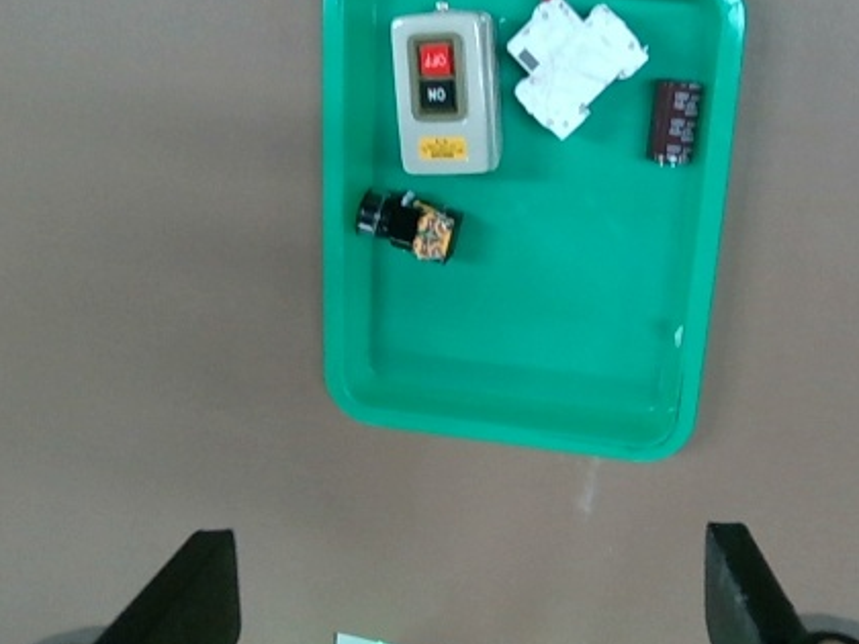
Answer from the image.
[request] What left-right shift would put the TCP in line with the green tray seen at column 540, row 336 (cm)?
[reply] 2.0cm to the right
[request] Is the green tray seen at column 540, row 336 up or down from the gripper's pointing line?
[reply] down
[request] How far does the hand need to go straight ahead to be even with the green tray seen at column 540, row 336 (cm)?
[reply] ~40.2cm
